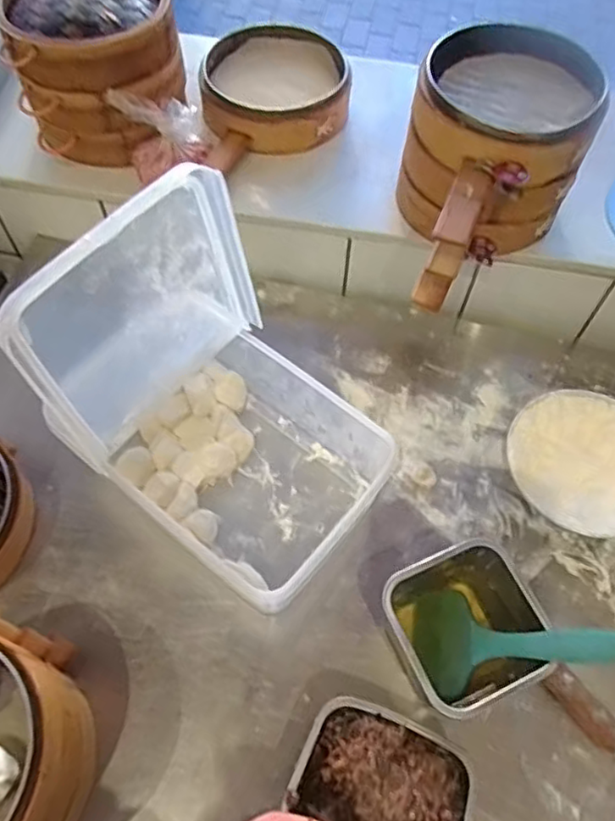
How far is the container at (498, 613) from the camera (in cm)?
55.3
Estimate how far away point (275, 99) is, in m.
0.763
